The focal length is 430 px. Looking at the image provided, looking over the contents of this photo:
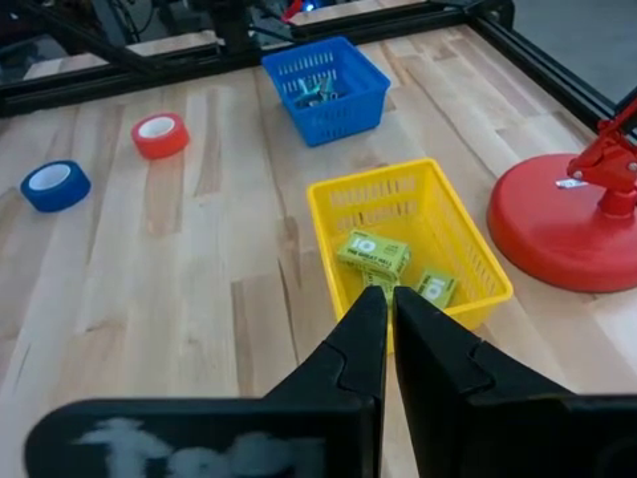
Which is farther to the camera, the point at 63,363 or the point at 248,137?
the point at 248,137

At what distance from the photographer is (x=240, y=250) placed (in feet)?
1.30

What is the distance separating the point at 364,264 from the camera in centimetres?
32.9

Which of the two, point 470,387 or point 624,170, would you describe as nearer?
point 470,387

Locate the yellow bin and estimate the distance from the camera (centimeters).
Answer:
[333,199], 36.3 centimeters

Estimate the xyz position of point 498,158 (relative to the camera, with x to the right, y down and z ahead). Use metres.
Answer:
(0.186, -0.083, 0.430)

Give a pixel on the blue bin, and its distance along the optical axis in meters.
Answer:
(325,85), 0.559 meters

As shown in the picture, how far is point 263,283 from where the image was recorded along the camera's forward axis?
365 mm

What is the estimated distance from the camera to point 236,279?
1.224ft

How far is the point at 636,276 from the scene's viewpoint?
0.968 feet

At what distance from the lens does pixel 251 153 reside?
0.50 metres

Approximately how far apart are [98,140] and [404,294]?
1.859ft

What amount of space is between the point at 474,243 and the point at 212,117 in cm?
39.5

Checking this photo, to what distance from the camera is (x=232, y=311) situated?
0.35 meters

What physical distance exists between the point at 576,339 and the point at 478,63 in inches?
16.56

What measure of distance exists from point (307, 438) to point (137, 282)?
387 mm

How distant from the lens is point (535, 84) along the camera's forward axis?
0.51 m

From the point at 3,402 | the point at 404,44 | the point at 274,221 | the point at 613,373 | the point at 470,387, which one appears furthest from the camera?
the point at 404,44

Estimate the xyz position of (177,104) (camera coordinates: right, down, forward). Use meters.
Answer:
(-0.191, -0.183, 0.601)
